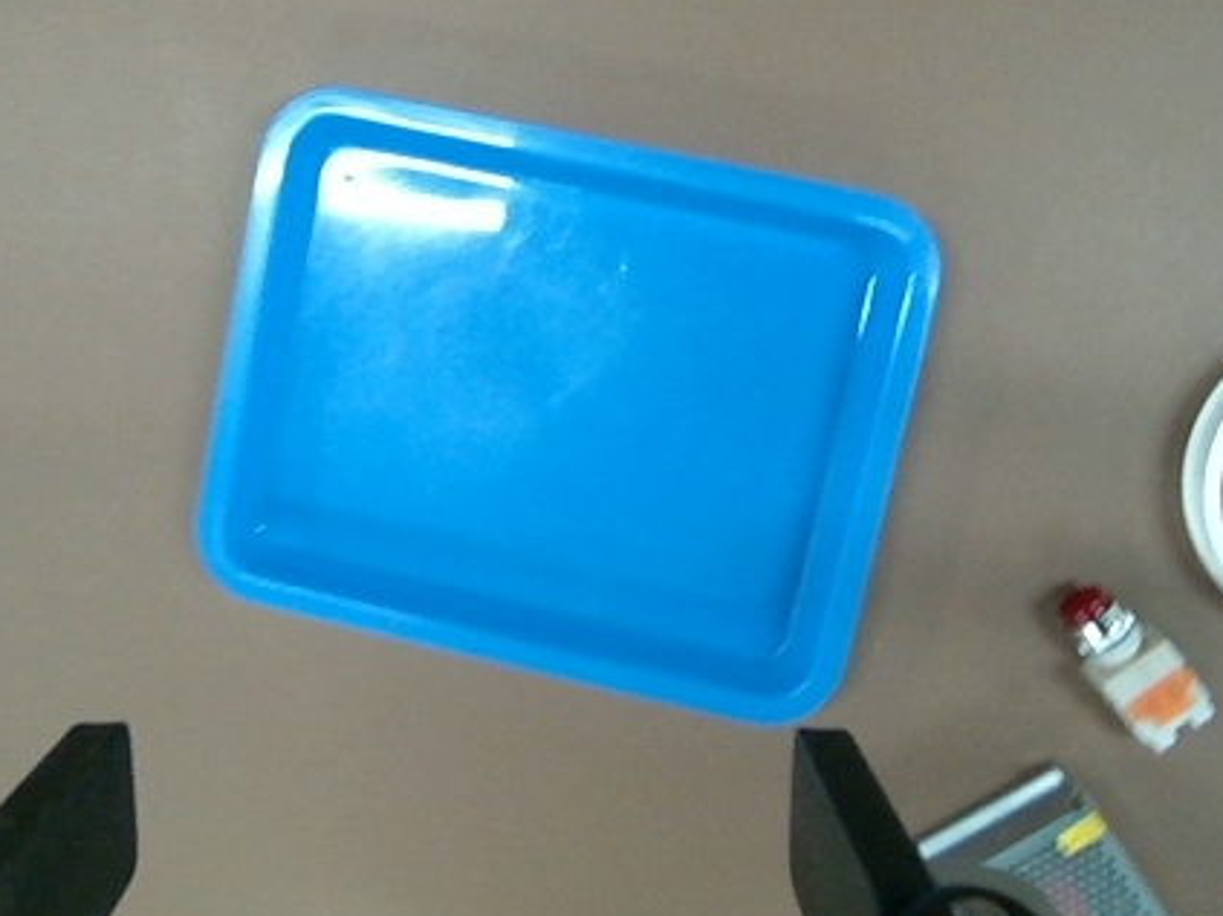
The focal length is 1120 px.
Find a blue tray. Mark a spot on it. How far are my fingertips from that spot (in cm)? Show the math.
Where the fingertips would meet: at (462, 791), depth ≈ 16.4 cm
Blue tray: at (565, 400), depth ≈ 57.6 cm
Ahead = object depth − fingertip depth = 57.6 − 16.4 = 41.2 cm
Right of the fingertips ≈ 2.7 cm
Down from the fingertips ≈ -4.6 cm
Total distance = √(ahead² + right² + down²) = √(41.2² + 2.7² + (-4.6)²) = 41.5 cm
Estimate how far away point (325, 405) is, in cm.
58.9
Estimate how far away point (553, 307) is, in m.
0.572
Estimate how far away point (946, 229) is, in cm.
55.1
